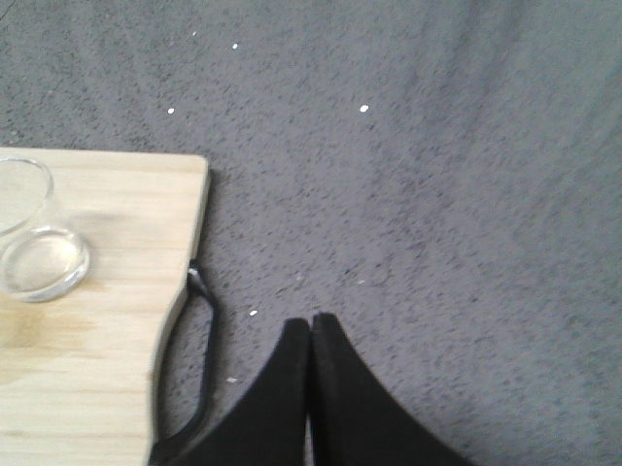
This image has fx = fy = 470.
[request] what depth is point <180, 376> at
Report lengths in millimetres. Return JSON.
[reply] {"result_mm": 244}
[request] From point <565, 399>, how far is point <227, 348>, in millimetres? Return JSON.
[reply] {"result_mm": 178}
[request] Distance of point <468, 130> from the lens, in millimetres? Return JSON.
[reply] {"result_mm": 380}
